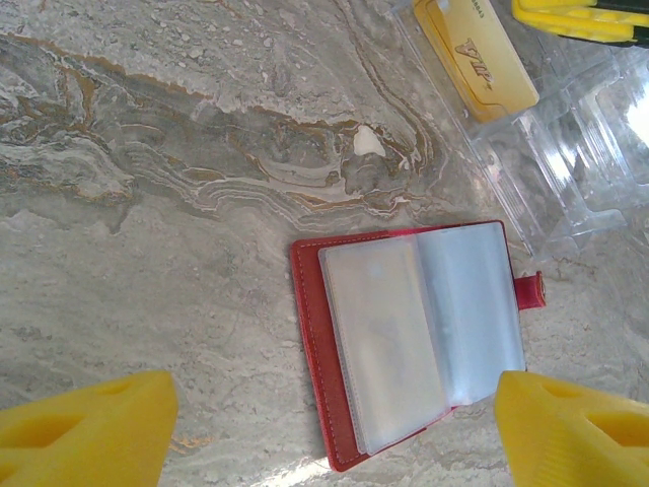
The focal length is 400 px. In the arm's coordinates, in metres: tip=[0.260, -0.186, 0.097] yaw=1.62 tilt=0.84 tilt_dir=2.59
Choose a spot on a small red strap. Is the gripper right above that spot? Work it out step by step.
Small red strap: pixel (530, 289)
Going straight down, the gripper lands at: (225, 367)
Gap right in the picture ≈ 0.186 m
Gap up in the picture ≈ 0.039 m
Picture right, in the arm's axes = (cos(yaw), sin(yaw)) = (cos(1.62), sin(1.62)) = (-0.049, 0.999)
Picture up, in the arm's axes = (-sin(yaw), cos(yaw)) = (-0.999, -0.049)
Move = gap right × picture right + gap up × picture up = 0.186 × (-0.049, 0.999) + 0.039 × (-0.999, -0.049) = (-0.048, 0.184) m
Goal = tip + move = (0.260, -0.186) + (-0.048, 0.184) = (0.212, -0.002) m
Length of the move = √((-0.048)² + 0.184²) = 0.190 m
Lined up (within 0.02 m)? 0.190 ≥ 0.02, so no
